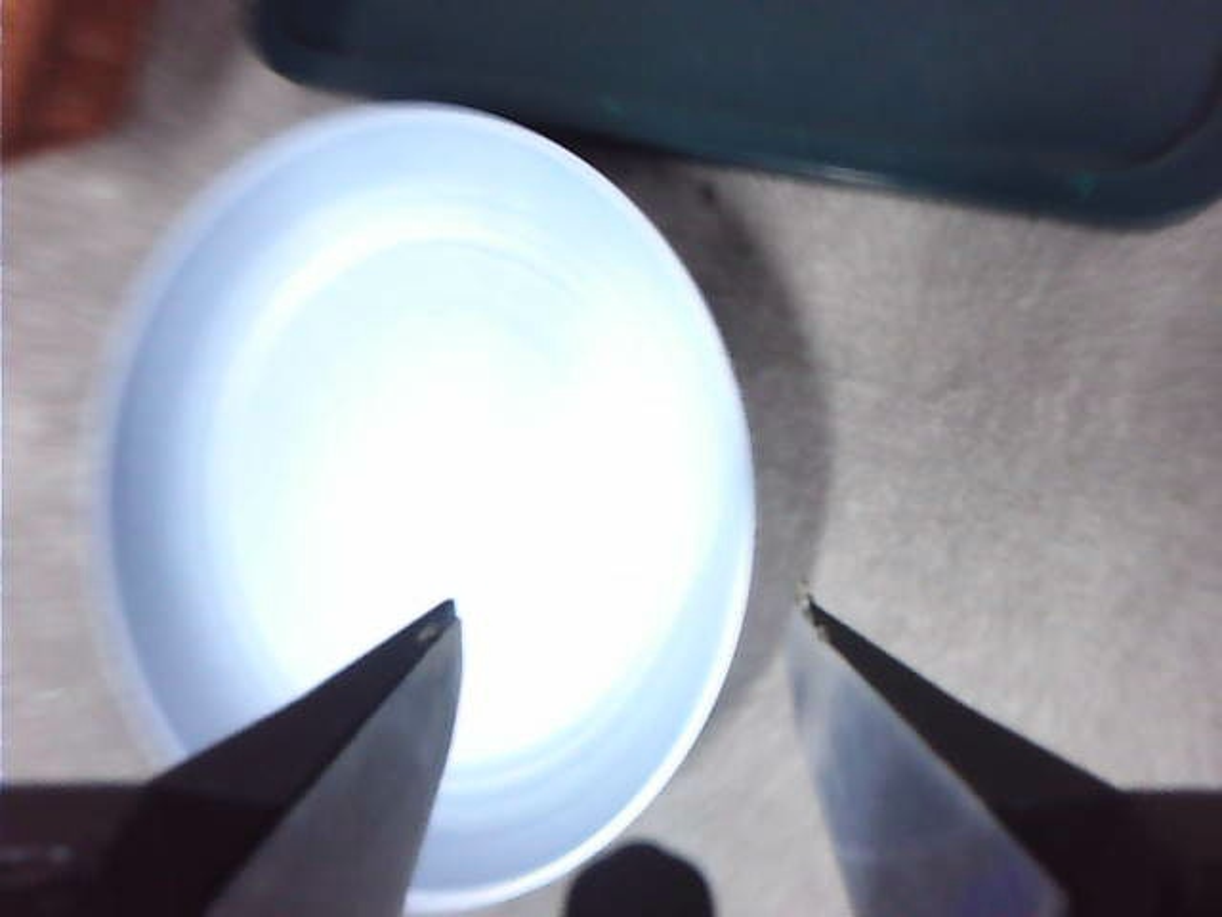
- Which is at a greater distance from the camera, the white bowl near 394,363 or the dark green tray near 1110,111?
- the white bowl
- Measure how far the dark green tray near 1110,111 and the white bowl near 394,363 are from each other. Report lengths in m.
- 0.188 meters
